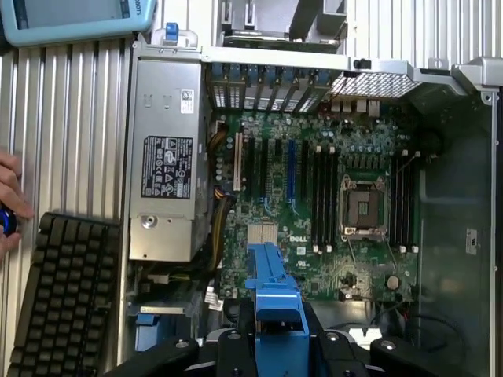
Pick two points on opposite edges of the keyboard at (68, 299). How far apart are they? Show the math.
Actual size ~ 12.2 cm
Edges: (24, 292), (111, 307)
Apparent size = sqrt((111 - 24)**2 + (307 - 292)**2) = 88 px
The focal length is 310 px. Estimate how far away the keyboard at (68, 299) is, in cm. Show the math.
Depth = focal length * actual size / apparent size = 310 * 12.2 / 88 = 43.0 cm
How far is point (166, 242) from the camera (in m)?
0.319
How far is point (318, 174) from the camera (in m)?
0.477
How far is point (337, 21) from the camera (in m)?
0.476
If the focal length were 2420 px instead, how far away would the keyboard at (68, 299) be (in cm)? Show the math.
Depth = focal length * actual size / apparent size = 2420 * 12.2 / 88 = 335.5 cm
